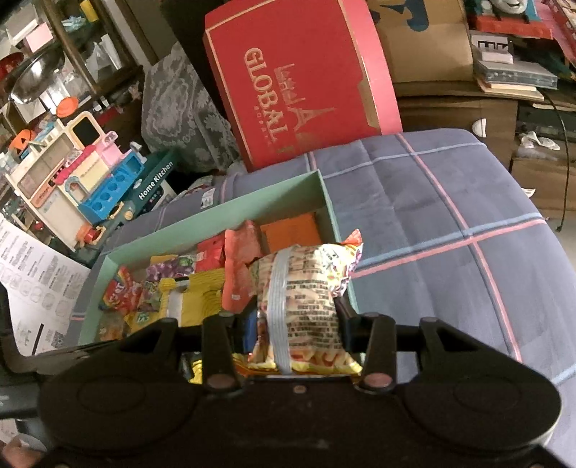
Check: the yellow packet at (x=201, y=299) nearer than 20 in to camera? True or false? True
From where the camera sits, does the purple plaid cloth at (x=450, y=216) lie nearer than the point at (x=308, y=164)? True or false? True
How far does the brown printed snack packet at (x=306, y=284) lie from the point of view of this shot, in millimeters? 124 mm.
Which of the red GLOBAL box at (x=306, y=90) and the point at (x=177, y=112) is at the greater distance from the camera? The point at (x=177, y=112) is more distant.
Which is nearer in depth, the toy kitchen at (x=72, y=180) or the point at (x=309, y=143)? The point at (x=309, y=143) is the nearer one.
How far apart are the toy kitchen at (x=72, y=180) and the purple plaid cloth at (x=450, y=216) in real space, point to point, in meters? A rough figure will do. About 1.04 m.
